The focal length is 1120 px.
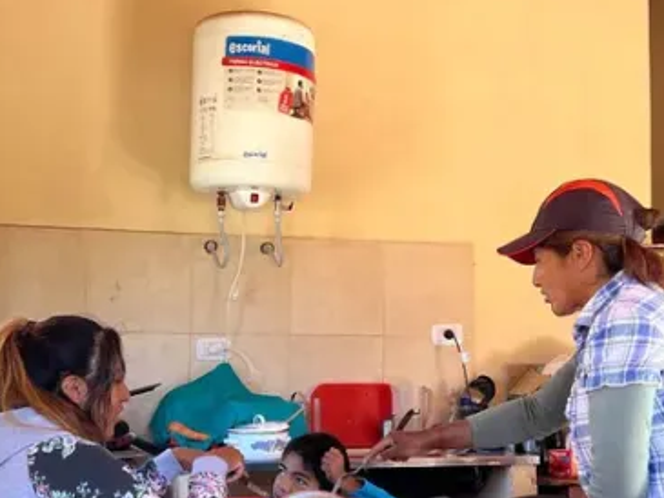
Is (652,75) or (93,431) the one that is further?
(652,75)

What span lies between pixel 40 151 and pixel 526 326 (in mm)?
1815

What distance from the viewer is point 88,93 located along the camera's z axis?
383 cm

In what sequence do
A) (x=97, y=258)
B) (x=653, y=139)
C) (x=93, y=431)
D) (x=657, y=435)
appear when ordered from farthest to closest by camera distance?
(x=653, y=139) > (x=97, y=258) > (x=93, y=431) > (x=657, y=435)

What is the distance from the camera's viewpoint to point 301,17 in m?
4.02

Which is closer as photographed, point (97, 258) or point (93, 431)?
point (93, 431)

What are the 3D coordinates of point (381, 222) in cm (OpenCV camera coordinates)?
(18, -9, 403)

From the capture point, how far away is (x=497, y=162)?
414 cm

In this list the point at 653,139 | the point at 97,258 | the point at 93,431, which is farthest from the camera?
the point at 653,139

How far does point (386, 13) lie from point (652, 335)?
106 inches

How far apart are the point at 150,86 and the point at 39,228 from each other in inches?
24.1

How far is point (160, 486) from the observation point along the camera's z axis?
2010mm

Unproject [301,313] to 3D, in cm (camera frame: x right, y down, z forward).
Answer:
(-11, 23, 389)

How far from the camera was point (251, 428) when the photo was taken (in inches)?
133

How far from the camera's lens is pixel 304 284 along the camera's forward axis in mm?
3911

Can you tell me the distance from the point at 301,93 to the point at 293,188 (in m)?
0.30

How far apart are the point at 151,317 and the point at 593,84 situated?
1.87m

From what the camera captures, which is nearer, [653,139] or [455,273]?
[455,273]

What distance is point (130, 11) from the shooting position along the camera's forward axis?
3.89 meters

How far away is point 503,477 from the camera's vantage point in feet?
11.3

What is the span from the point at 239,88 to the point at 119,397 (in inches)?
66.0

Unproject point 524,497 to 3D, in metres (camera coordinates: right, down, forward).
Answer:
(0.57, 0.74, 3.27)

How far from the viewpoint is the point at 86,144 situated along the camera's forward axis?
3.81m
